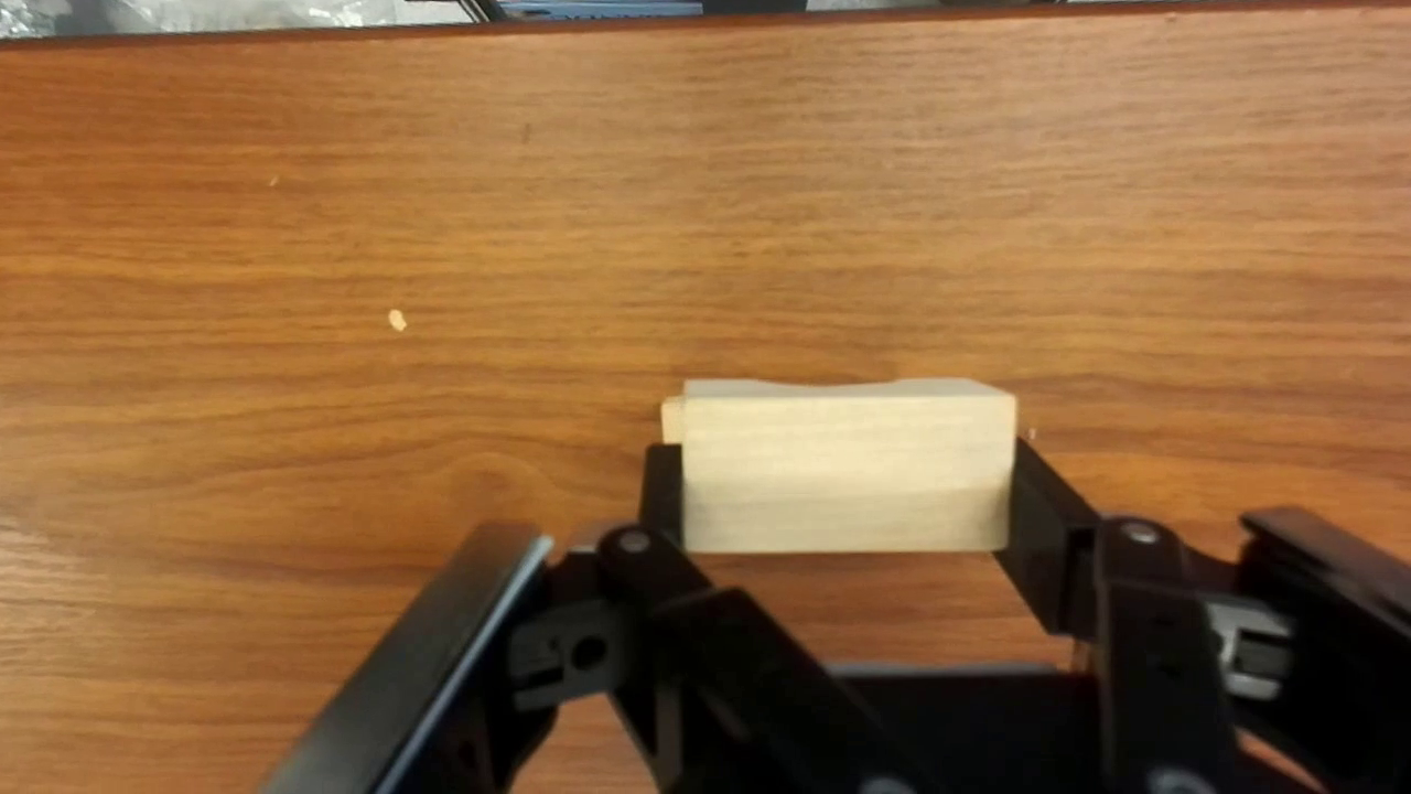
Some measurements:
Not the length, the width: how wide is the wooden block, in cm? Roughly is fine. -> 3
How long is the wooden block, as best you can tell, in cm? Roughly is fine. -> 6
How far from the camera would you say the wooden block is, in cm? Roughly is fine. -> 15
